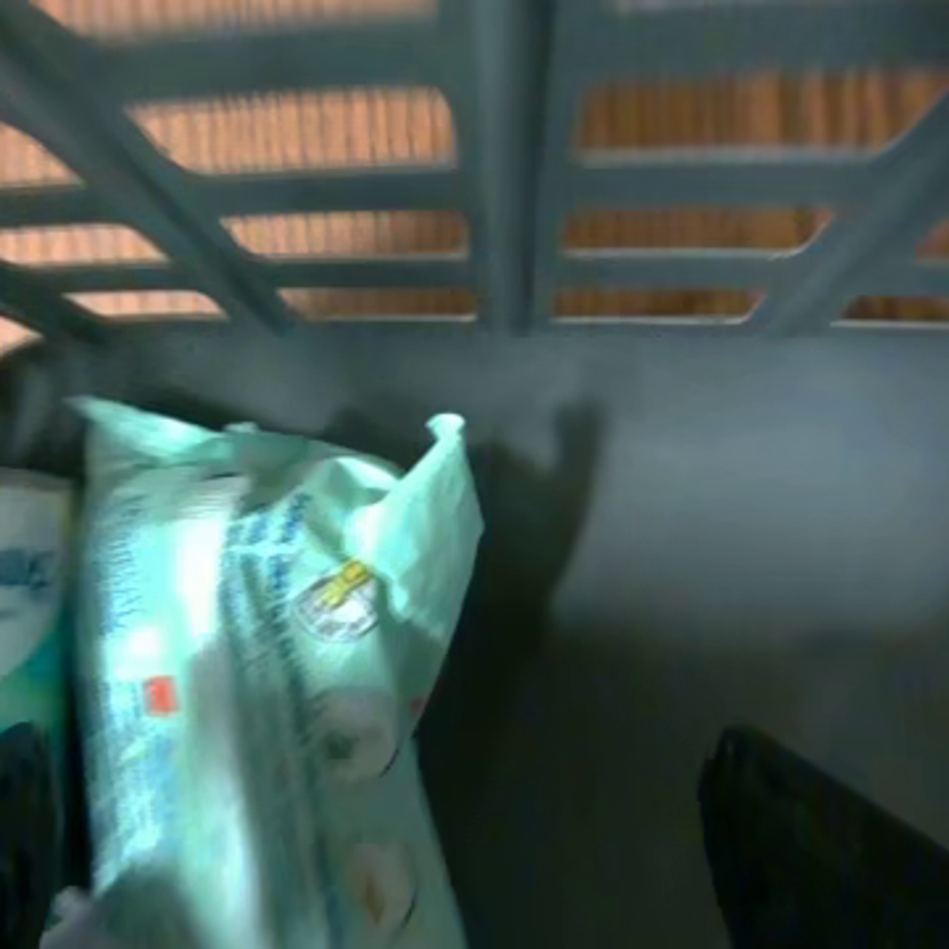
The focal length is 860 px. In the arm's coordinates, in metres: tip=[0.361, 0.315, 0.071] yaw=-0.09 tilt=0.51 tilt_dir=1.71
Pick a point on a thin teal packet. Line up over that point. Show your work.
Thin teal packet: pixel (275, 565)
Where the gripper would land: (368, 764)
Gap right in the image ≈ -0.011 m
Gap up in the image ≈ 0.023 m
Image right, in the arm's axes = (cos(yaw), sin(yaw)) = (cos(-0.09), sin(-0.09)) = (0.996, -0.090)
Image up, in the arm's axes = (-sin(yaw), cos(yaw)) = (0.090, 0.996)
Move = gap right * image right + gap up * image up = -0.011 * (0.996, -0.090) + 0.023 * (0.090, 0.996) = (-0.009, 0.024) m
Goal = tip + move = (0.361, 0.315) + (-0.009, 0.024) = (0.352, 0.339) m
Distance to move = sqrt((-0.009)^2 + 0.024^2) = 0.026 m
Lined up before the move (within 0.02 m)? 0.026 >= 0.02, so no
